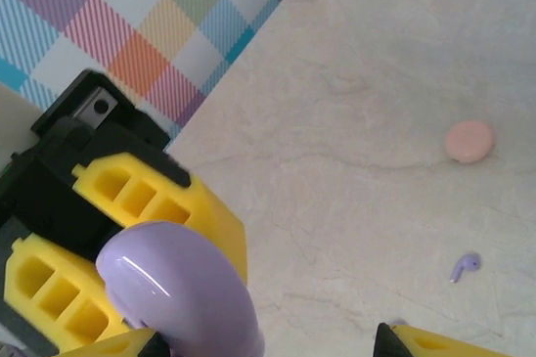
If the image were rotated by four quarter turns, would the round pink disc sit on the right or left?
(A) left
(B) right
(B)

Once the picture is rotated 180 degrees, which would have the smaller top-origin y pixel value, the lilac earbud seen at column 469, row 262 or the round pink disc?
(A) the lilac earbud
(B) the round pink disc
(A)

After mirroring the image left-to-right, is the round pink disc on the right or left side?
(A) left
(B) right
(A)

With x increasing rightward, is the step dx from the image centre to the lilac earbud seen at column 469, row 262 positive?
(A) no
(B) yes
(B)

